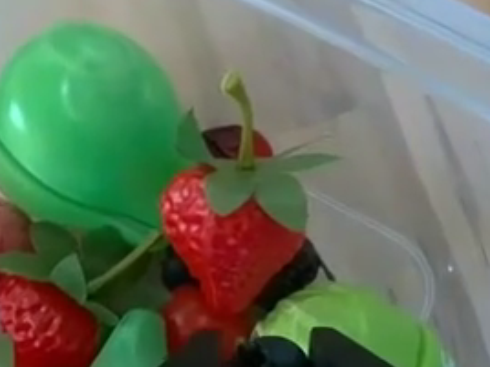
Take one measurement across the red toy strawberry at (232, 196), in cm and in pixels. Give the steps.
Real span ≈ 3.1 cm
Opposite edges: (183, 171), (305, 235)
Span in the image = √((305 − 183)² + (235 − 171)²) = 138 px
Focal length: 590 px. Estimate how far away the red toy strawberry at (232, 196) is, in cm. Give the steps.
Distance from the camera = focal length × real span ÷ span in the image = 590 × 3.1 ÷ 138 = 13.3 cm
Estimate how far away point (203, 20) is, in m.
0.182
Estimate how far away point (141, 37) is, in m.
0.181
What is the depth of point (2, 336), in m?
0.138
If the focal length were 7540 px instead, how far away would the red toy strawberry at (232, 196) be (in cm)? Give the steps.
Distance from the camera = focal length × real span ÷ span in the image = 7540 × 3.1 ÷ 138 = 169.4 cm
